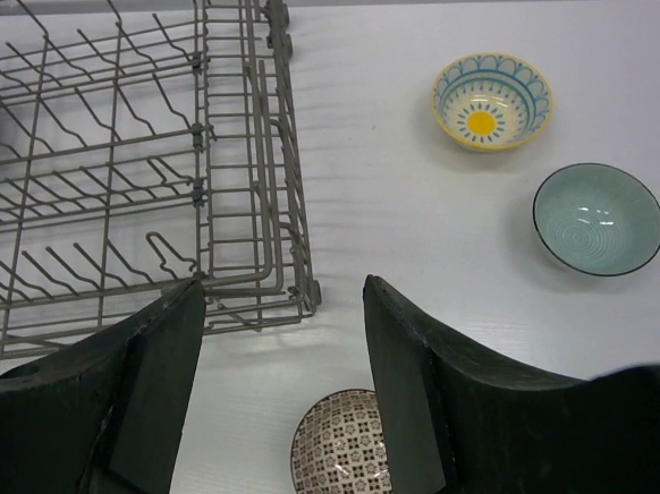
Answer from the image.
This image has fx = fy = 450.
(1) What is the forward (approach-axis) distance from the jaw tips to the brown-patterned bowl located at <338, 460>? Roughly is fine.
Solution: 21 mm
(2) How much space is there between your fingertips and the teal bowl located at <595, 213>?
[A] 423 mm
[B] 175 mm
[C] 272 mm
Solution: A
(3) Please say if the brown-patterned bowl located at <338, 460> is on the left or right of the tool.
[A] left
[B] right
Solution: B
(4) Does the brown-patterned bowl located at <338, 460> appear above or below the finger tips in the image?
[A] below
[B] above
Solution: A
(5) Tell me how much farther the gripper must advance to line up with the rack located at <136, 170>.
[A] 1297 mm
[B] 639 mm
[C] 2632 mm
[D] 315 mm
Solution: D
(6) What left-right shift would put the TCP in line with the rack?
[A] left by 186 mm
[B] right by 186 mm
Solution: A
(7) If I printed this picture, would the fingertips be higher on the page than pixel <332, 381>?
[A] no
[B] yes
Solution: B
